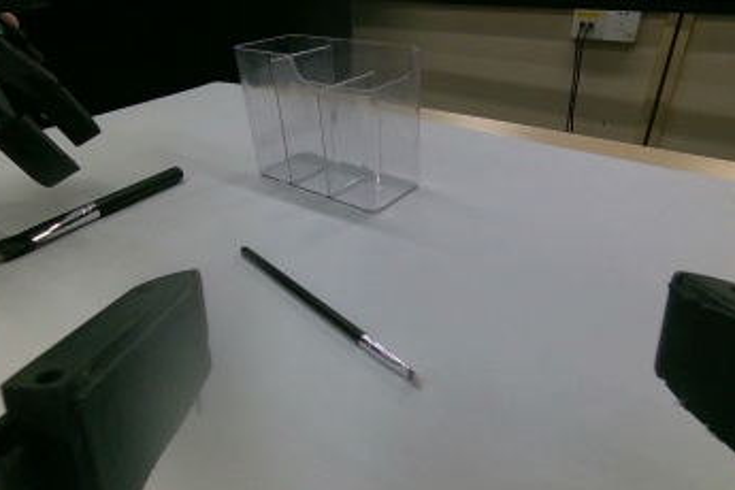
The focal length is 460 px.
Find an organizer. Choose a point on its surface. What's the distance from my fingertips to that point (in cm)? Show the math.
Where the fingertips would meet: pixel (425, 281), depth ≈ 11.2 cm
Organizer: pixel (331, 90), depth ≈ 29.0 cm
Ahead = object depth − fingertip depth = 29.0 − 11.2 = 17.8 cm
Right of the fingertips ≈ -4.5 cm
Down from the fingertips ≈ -10.9 cm
Straight-line distance = √(ahead² + right² + down²) = √(17.8² + (-4.5)² + (-10.9)²) = 21.4 cm
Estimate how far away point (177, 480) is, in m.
0.17
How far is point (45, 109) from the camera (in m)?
0.34
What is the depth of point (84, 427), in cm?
5.4
